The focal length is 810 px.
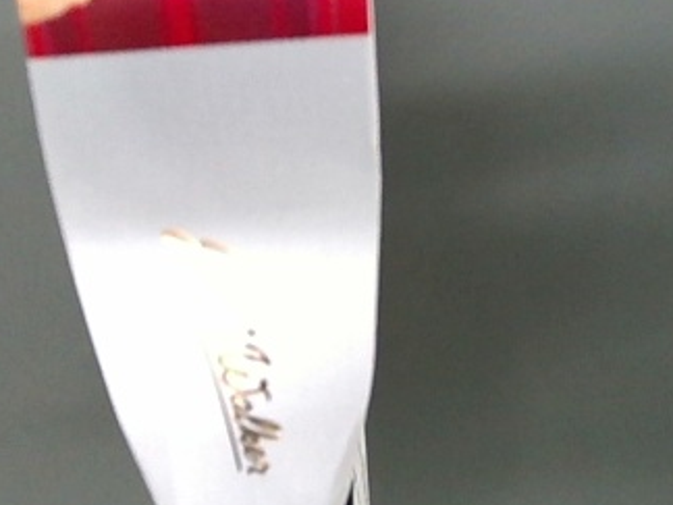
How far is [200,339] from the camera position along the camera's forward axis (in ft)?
0.327

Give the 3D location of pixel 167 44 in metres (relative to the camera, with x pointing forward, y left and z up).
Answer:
(0.088, 0.019, 0.023)

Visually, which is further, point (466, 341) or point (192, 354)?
point (466, 341)

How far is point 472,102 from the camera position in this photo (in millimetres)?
237

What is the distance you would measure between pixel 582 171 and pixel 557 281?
0.037 m

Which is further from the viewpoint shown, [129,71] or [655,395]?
[655,395]

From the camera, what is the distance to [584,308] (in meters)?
0.264

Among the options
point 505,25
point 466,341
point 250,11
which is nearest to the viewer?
point 250,11

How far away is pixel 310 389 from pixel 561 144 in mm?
165

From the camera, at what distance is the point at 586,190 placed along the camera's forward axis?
0.248 metres

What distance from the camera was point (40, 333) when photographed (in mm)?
262

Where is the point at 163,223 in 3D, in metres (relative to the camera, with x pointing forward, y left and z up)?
(0.095, 0.021, 0.003)

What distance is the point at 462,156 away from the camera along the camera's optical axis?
0.243 metres

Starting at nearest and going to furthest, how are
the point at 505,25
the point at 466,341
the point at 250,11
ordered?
1. the point at 250,11
2. the point at 505,25
3. the point at 466,341

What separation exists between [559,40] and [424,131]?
4.6 cm

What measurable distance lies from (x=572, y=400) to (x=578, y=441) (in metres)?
0.017

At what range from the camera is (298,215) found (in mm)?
96

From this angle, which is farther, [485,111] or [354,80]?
[485,111]

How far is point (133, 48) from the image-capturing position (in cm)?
8.8

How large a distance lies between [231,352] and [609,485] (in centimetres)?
23.0

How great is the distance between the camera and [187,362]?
10.0 centimetres

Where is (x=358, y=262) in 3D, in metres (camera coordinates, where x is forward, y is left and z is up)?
(0.099, -0.003, -0.001)

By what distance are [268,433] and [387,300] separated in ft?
0.523
